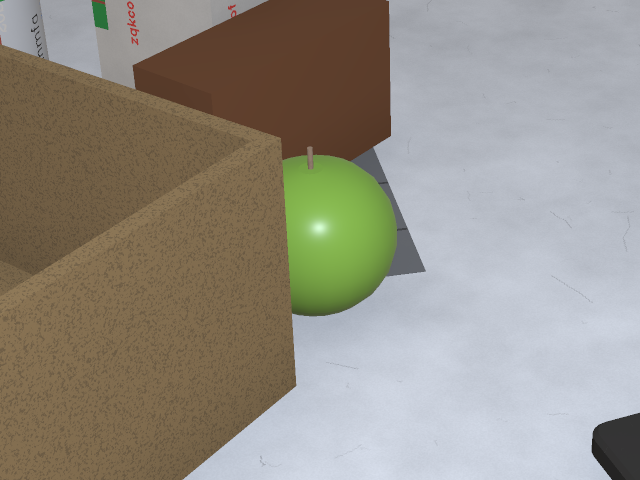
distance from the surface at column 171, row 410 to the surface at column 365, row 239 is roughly 124 millimetres
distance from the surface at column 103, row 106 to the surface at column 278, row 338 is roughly 121 millimetres
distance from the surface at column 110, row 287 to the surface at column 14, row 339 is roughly 43 millimetres
